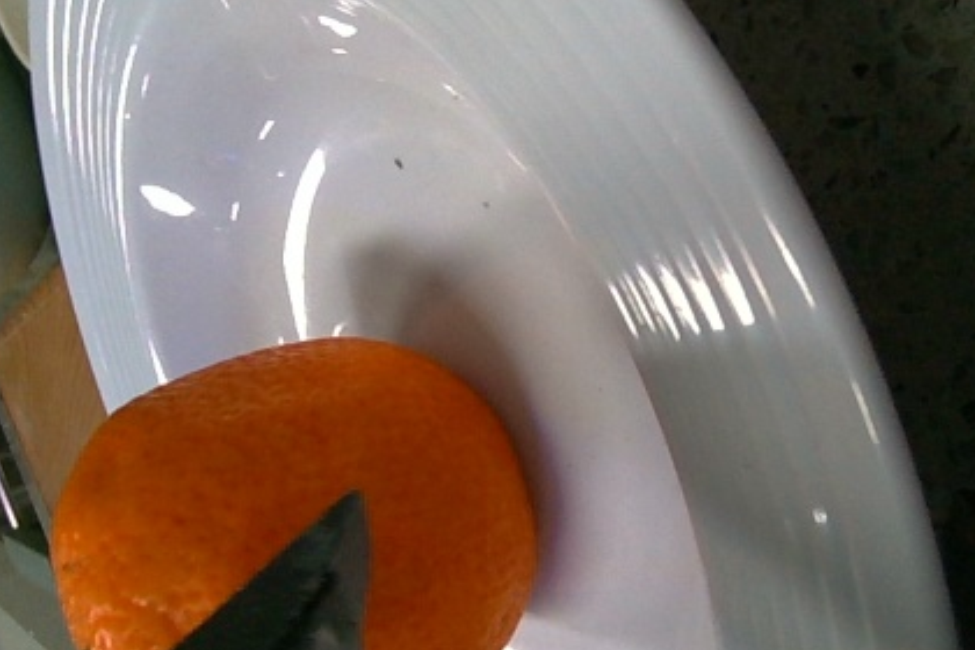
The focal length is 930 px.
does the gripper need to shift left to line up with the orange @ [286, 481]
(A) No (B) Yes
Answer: B
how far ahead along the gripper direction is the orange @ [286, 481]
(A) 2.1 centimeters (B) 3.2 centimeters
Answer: A
